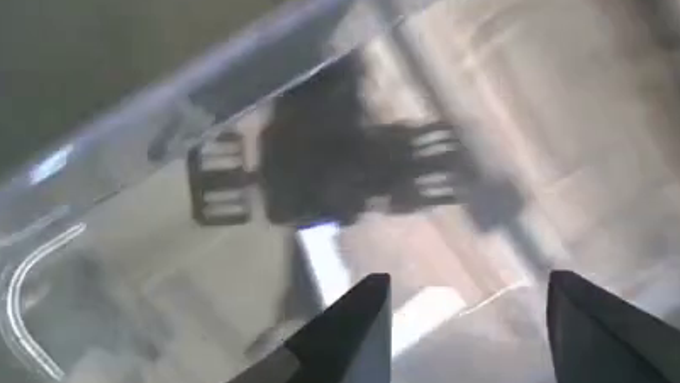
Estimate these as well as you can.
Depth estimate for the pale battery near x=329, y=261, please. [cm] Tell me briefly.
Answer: The depth is 20.7 cm.
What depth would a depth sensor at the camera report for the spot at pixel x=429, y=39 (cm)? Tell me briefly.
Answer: About 19.9 cm.
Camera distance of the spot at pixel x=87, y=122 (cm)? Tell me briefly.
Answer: 19.9 cm.
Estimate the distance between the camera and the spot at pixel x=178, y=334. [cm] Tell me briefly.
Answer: 20.9 cm from the camera.
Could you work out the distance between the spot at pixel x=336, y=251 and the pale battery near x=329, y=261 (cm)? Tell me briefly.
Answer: About 0.5 cm, straight-line.
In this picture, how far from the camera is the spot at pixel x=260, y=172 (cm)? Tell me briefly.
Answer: I'd say 20.3 cm.
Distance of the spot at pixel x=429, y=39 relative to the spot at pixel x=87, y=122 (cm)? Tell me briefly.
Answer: I get 12.1 cm.
